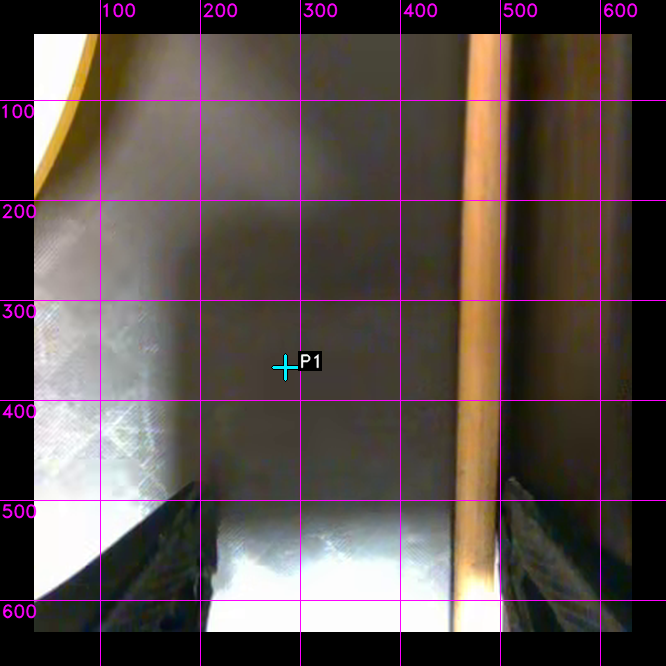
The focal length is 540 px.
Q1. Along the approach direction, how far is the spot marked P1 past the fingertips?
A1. approximately 1.3cm

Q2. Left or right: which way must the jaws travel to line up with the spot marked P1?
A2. left

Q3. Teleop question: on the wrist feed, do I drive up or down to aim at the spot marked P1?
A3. up

